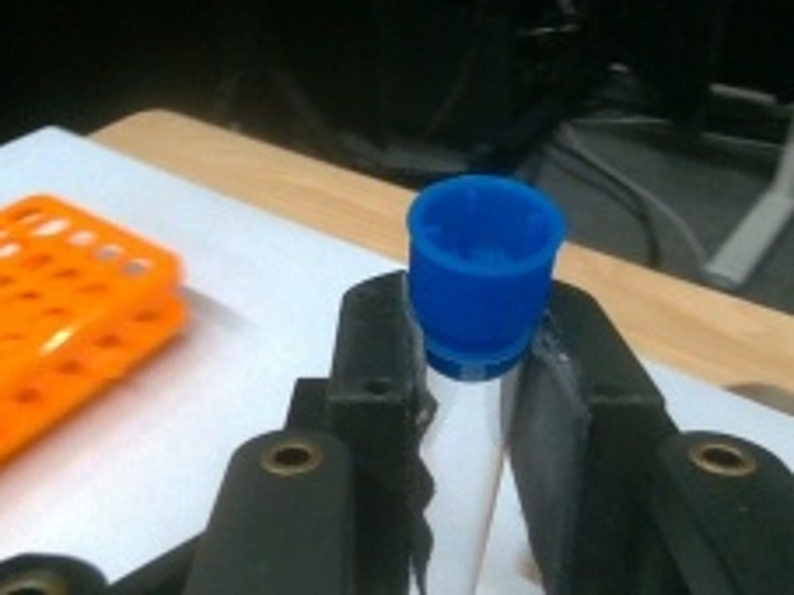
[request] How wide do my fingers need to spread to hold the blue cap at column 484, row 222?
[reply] It measures about 1.3 centimeters.
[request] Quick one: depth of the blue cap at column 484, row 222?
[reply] Estimated at 7.1 centimeters.
